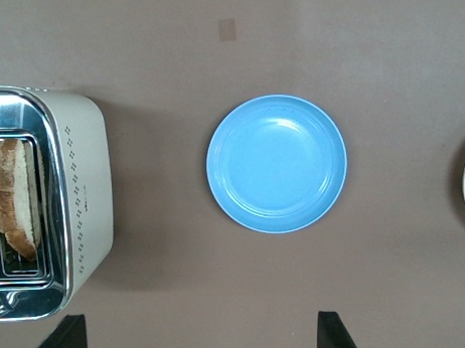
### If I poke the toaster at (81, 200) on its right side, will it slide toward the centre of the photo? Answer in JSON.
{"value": "no"}

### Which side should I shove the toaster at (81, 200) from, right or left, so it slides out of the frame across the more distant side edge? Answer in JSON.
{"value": "left"}

